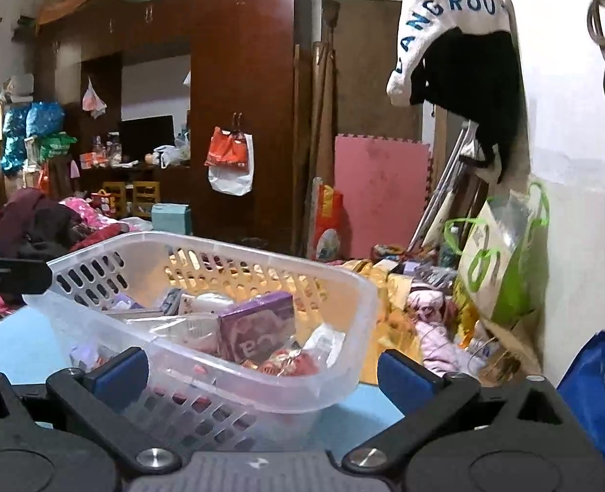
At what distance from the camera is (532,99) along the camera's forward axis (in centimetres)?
90.4

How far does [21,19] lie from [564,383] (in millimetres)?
4672

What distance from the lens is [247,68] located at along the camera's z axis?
223.4 cm

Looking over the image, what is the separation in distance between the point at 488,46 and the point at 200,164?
2.034 meters

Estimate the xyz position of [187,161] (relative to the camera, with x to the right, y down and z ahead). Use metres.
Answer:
(-0.851, -0.641, 2.581)

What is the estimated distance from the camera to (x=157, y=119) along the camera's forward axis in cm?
274.9

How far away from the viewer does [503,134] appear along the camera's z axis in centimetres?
104.3

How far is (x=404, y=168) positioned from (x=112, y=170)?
2.344 meters

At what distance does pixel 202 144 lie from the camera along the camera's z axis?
245.2 centimetres

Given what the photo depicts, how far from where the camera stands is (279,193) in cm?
242.1

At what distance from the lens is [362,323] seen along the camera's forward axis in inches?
9.87

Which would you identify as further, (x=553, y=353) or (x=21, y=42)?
(x=21, y=42)

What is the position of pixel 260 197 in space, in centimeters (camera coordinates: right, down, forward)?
(-28.7, -33.3, 245.4)

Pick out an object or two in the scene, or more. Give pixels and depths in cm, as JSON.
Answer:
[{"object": "purple box", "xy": [259, 330], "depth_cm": 29.2}, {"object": "basket", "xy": [220, 252], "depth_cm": 37.6}]

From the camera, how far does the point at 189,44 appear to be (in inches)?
94.70

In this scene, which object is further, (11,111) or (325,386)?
(11,111)

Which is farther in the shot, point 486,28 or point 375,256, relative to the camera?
point 375,256

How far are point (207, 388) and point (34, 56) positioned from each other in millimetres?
4023
